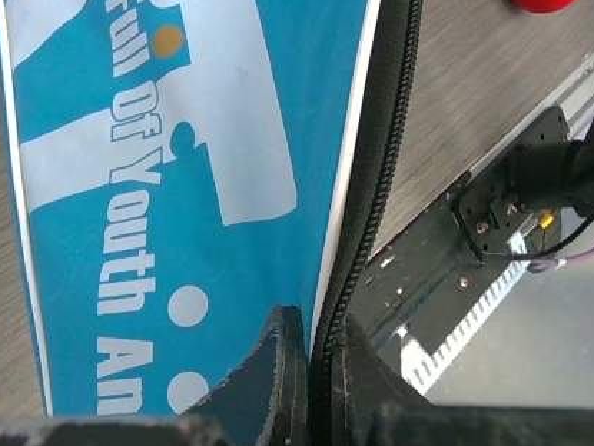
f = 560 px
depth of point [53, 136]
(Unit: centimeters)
about 23.0 centimeters
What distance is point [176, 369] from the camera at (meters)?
about 0.181 meters
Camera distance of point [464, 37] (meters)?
about 0.516 meters
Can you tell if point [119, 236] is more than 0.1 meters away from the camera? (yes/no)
yes
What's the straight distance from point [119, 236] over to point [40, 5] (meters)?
about 0.118 meters
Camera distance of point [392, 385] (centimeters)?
about 8.9 centimeters
